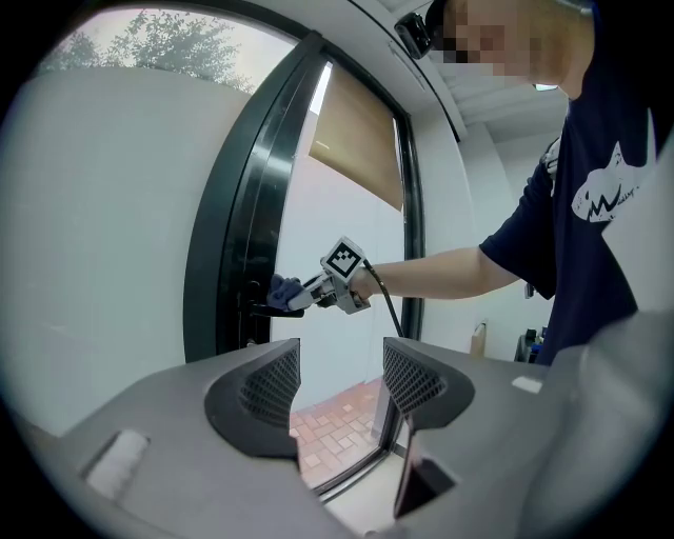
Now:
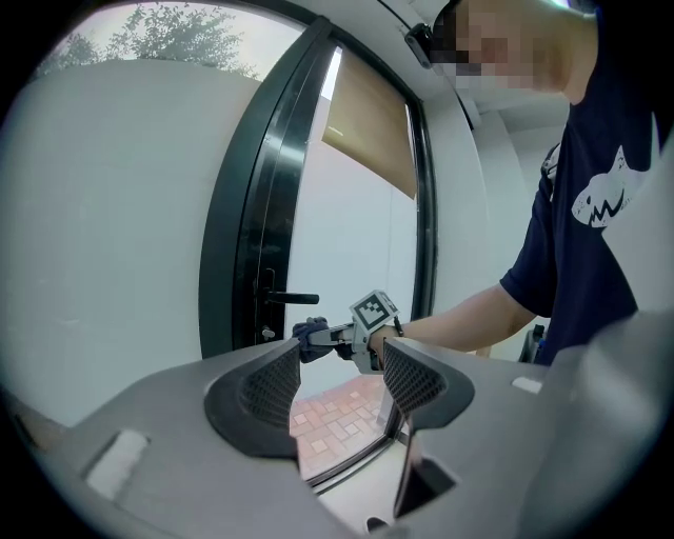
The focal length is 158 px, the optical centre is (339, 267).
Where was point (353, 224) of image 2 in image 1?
[339, 236]
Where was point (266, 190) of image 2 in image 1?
[252, 203]
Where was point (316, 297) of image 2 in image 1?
[301, 311]
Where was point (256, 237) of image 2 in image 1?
[241, 249]
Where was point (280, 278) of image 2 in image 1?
[265, 291]
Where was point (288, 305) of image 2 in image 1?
[273, 319]
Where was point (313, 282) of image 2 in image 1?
hidden
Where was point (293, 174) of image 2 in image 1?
[279, 186]
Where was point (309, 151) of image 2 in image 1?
[295, 165]
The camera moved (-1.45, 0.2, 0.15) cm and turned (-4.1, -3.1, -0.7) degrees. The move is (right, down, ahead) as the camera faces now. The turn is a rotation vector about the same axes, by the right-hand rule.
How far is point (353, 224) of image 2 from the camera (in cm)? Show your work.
Same point in image 1: (339, 236)
Lens distortion: small
Without the rotation = (339, 236) rotated by (4.1, 3.1, 0.7) degrees = (348, 224)
Shift in x = 348 - 353 = -5 px, too small to triangulate
Depth by eye ~ 52.7 cm
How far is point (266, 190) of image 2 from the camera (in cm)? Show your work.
Same point in image 1: (252, 203)
Lens distortion: too large to triangulate
Depth by eye ~ 30.7 cm
